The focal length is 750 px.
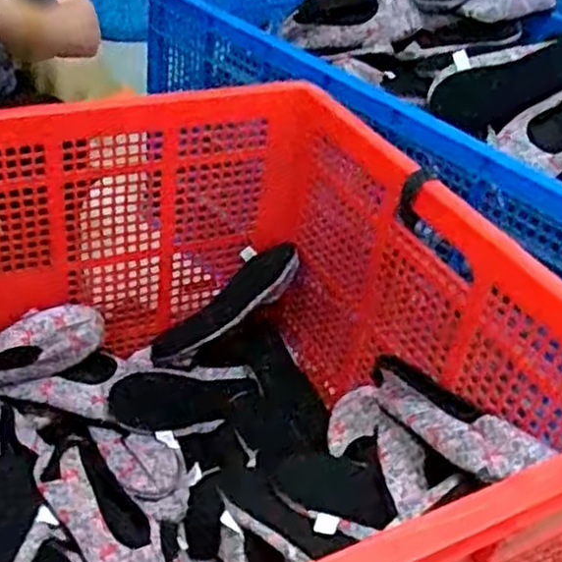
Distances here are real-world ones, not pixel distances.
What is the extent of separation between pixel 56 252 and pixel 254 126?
32.3 cm

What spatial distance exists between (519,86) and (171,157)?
0.649 meters

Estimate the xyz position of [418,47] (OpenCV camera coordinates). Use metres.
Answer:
(0.256, -0.439, 1.411)

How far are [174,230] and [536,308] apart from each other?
522 millimetres

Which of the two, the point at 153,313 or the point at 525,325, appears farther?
the point at 153,313

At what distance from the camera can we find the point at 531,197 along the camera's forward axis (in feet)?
3.204

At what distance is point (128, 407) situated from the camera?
1044 millimetres

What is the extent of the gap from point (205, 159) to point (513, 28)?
0.773 m

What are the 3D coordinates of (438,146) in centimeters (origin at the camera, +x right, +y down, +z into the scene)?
(21.7, -18.6, 104.3)

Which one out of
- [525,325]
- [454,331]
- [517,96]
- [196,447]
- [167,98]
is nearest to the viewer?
[525,325]

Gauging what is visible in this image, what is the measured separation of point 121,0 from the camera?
2635 mm

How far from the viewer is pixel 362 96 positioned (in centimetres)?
124.4

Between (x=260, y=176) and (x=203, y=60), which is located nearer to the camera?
(x=260, y=176)

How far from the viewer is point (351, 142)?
1.073 metres

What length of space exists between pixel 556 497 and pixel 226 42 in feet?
3.574

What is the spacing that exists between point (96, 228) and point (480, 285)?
513mm

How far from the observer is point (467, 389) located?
33.69 inches

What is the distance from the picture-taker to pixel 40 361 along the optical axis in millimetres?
985

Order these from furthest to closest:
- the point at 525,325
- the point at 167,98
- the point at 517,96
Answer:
the point at 517,96, the point at 167,98, the point at 525,325

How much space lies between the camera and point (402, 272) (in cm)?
93.6

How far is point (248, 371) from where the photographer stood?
47.37 inches

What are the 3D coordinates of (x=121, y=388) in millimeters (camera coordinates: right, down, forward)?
(-225, 151, 1041)

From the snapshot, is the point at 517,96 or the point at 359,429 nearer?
the point at 359,429
